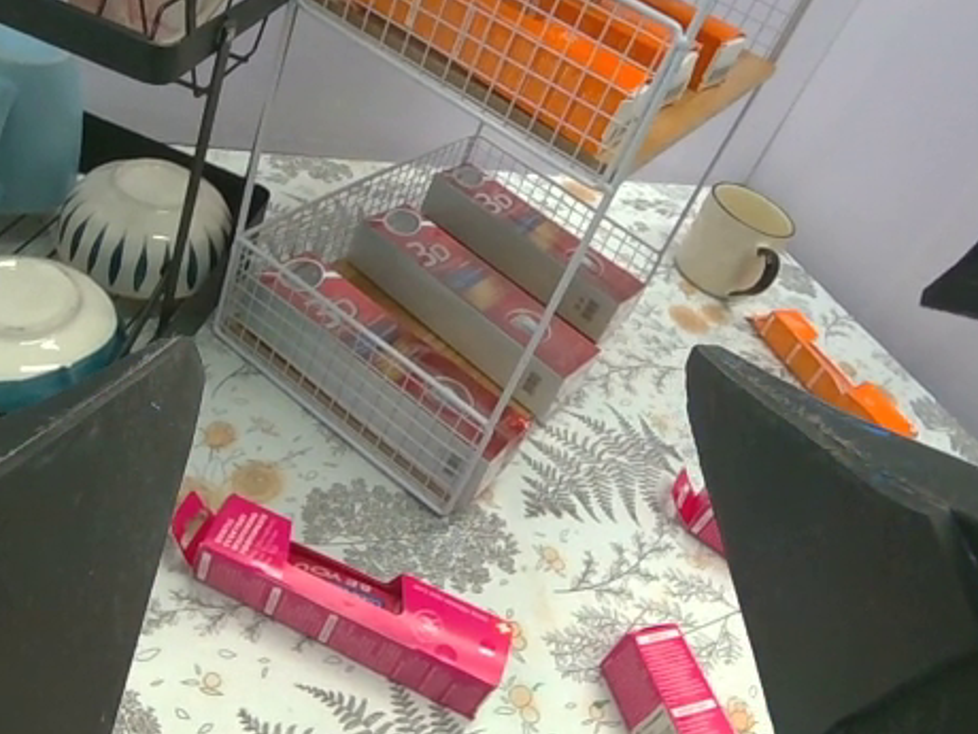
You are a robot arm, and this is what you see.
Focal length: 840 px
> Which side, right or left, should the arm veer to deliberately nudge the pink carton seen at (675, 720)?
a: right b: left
a
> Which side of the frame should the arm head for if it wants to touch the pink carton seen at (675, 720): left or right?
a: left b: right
b
